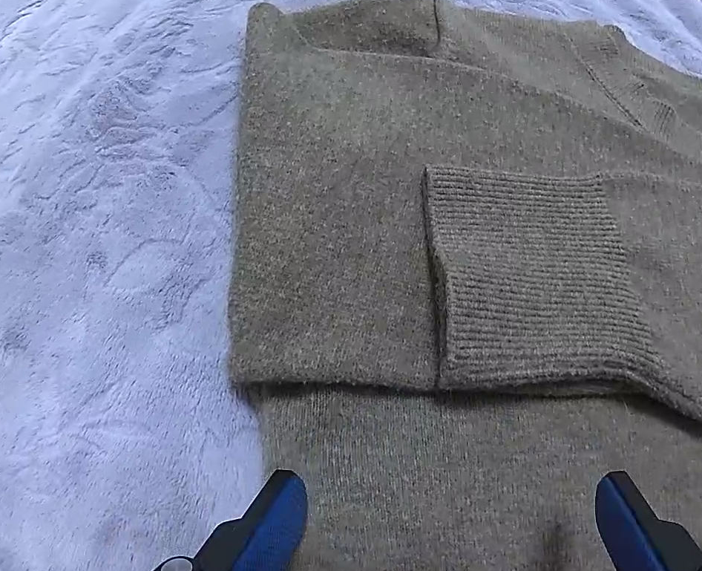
Operator: Let me know the depth of the spot at pixel 202,413. Round it.
Robot: The spot at pixel 202,413 sits about 0.13 m away.
Operator: Range to the spot at pixel 425,494? Round it.
Robot: Maybe 0.12 m.
Operator: How far is the spot at pixel 424,398 from where the picture was taken? Round it.
Robot: Around 0.14 m.
Operator: From the camera, how far is the spot at pixel 225,503? Round it.
Robot: Estimated at 0.12 m.
Operator: Depth-wise, the spot at pixel 633,459 or the spot at pixel 82,242: which comes first?
Robot: That would be the spot at pixel 633,459.
Operator: I'd like the distance from the camera to the spot at pixel 124,76. Round it.
Robot: Somewhere near 0.19 m.
